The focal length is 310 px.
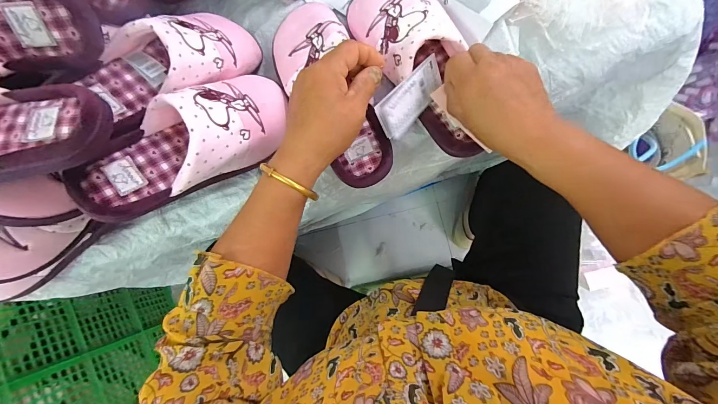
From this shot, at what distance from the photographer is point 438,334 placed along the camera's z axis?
10.71 inches

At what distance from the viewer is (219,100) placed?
33.2 centimetres

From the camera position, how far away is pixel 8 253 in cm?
32.3

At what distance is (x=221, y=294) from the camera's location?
26.7 centimetres

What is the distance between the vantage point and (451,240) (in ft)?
2.872

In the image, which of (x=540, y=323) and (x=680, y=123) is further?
(x=680, y=123)

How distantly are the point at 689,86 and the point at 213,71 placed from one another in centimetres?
108.7

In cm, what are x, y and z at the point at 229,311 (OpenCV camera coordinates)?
(-11.2, 9.5, 26.9)

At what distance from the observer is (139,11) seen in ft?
1.205

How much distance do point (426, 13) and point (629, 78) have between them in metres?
0.330

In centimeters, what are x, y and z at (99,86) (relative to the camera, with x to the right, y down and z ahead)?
(-26.8, -11.9, 32.1)

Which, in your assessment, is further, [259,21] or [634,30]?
[259,21]

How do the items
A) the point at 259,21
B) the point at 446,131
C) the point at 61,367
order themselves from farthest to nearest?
1. the point at 61,367
2. the point at 259,21
3. the point at 446,131

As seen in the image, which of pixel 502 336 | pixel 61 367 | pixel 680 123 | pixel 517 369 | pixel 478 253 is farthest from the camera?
pixel 680 123

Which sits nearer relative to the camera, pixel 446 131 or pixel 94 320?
pixel 446 131

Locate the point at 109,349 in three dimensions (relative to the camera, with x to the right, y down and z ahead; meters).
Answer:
(-0.559, 0.329, 0.697)

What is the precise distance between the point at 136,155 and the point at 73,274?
0.808ft

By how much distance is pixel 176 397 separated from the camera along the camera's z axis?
0.727 ft

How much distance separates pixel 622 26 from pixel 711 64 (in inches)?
26.75

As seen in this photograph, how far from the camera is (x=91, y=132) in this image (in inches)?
9.98

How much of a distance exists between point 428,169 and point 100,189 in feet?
1.309

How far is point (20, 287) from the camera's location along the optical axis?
15.46 inches

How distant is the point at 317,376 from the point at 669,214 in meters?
0.302
